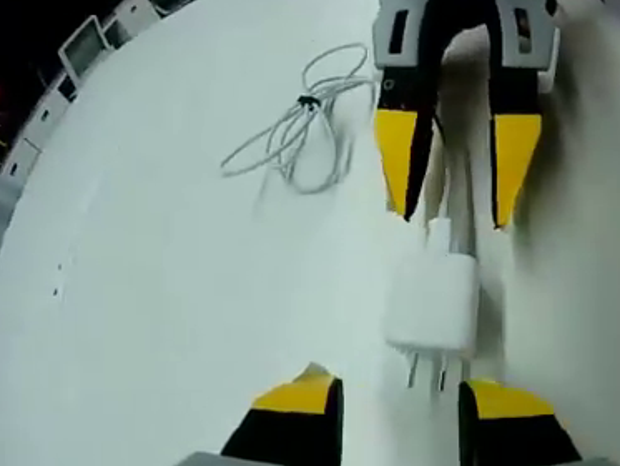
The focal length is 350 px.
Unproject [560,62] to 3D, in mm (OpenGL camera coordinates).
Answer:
(176, 126, -184)

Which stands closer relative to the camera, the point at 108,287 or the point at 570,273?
the point at 570,273

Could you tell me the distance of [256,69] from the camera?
0.34m

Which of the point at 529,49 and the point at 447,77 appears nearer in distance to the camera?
the point at 529,49

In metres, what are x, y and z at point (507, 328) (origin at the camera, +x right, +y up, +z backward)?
(0.088, -0.045, -0.137)

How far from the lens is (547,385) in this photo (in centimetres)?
11.7

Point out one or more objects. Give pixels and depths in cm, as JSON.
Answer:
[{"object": "white charger adapter", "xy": [431, 302], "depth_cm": 12.8}, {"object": "round white table", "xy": [152, 302], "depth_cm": 25.3}, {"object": "loose coil", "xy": [301, 127], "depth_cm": 25.5}, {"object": "white Type-C plug", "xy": [442, 240], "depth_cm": 14.0}]

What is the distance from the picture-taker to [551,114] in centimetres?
17.2

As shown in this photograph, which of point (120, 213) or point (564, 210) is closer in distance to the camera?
point (564, 210)

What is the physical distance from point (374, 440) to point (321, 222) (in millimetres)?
126

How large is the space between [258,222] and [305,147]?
64mm

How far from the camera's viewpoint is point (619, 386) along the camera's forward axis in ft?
0.32

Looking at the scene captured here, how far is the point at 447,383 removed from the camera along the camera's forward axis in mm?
140

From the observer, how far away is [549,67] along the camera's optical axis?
118 mm

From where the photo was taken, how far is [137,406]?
0.708 feet

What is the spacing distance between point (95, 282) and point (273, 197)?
0.727 feet

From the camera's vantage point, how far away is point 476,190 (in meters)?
0.17

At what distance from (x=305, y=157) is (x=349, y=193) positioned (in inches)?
2.05
